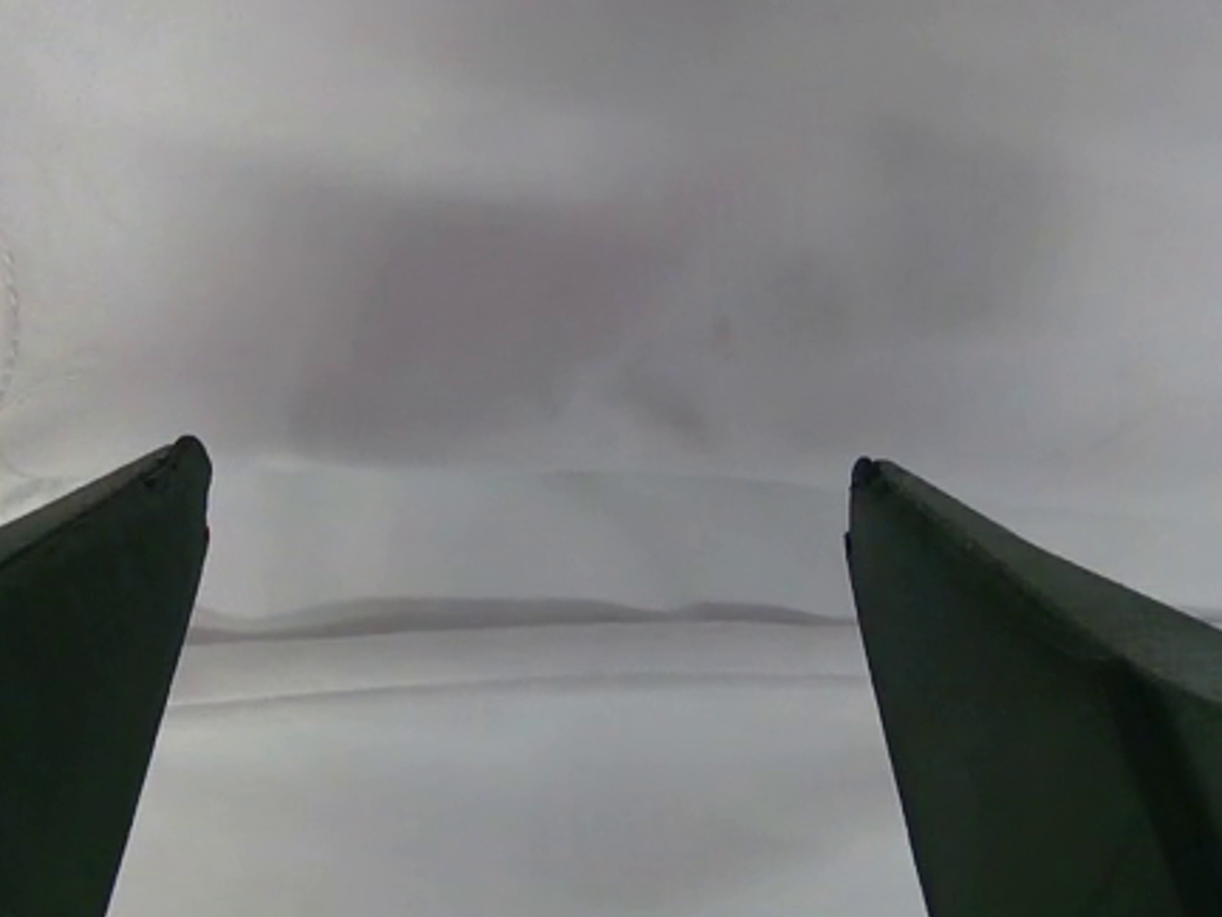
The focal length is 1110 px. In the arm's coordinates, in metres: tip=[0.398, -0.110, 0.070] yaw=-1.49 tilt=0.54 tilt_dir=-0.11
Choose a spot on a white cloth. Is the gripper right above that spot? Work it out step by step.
White cloth: at (533, 239)
Spot straight below the gripper: (506, 336)
Gap right in the image ≈ 0.005 m
Gap up in the image ≈ 0.019 m
Image right, in the arm's axes = (cos(yaw), sin(yaw)) = (cos(-1.49), sin(-1.49)) = (0.081, -0.997)
Image up, in the arm's axes = (-sin(yaw), cos(yaw)) = (0.997, 0.081)
Move = gap right · image right + gap up · image up = 0.005 · (0.081, -0.997) + 0.019 · (0.997, 0.081) = (0.019, -0.003) m
Target = tip + move = (0.398, -0.110) + (0.019, -0.003) = (0.417, -0.113) m
Distance to move = √(0.019² + (-0.003)²) = 0.019 m
Lined up (within 0.02 m)? 0.019 < 0.02, so yes
